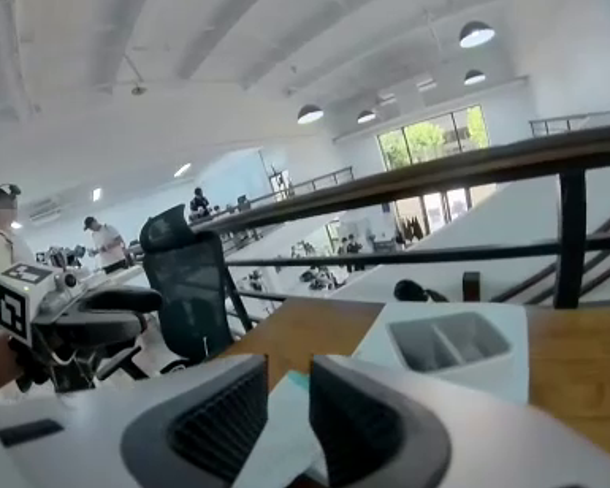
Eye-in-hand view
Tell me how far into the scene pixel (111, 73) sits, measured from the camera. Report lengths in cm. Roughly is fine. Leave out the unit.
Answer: 237
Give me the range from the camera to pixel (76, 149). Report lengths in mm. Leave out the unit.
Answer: 2882
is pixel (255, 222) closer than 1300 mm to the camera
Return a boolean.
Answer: true
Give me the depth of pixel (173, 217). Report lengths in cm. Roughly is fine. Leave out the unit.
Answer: 95
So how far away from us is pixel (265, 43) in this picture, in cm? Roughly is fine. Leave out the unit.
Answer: 353
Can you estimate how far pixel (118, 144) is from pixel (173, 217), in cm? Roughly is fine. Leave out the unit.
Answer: 408
